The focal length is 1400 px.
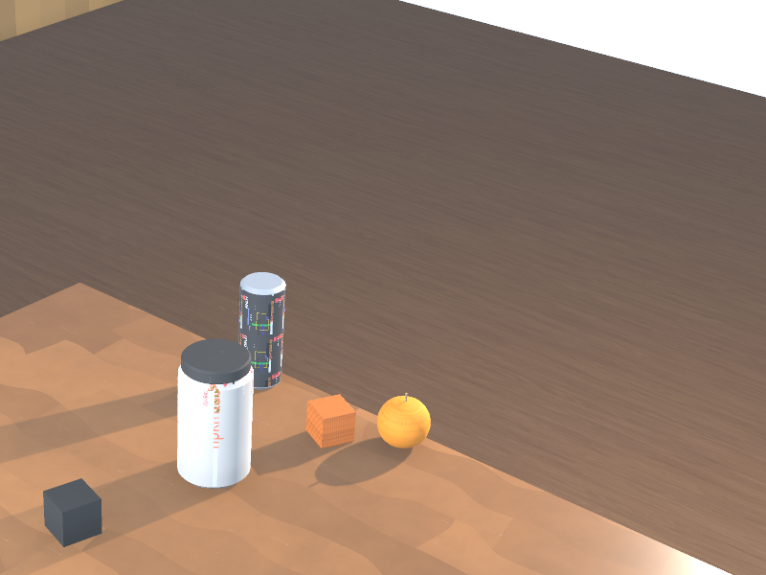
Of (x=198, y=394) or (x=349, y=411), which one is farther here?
(x=349, y=411)

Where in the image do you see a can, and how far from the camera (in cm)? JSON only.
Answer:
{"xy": [262, 326], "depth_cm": 162.8}

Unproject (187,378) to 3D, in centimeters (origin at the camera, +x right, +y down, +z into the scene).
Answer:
(-20.1, 9.3, 143.6)

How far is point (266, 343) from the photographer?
164.0 cm

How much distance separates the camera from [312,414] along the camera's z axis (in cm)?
157.3

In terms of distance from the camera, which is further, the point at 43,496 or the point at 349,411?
the point at 349,411

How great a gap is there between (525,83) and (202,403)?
4.42m

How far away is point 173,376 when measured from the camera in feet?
5.53

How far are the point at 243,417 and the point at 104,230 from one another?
9.233ft

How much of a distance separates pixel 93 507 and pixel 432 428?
1.99 metres

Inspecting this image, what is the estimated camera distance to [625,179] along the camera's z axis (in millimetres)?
4832

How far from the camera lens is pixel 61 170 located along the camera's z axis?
4.55 meters

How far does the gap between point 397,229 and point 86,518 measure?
299.1 centimetres

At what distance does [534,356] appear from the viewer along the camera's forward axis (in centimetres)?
367.5

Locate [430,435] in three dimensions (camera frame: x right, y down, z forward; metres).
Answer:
(0.112, 0.349, 3.302)

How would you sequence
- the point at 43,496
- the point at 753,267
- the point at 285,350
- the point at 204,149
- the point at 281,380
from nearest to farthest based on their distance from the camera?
1. the point at 43,496
2. the point at 281,380
3. the point at 285,350
4. the point at 753,267
5. the point at 204,149

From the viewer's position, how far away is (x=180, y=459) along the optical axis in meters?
1.49

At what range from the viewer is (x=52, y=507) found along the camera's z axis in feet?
4.53
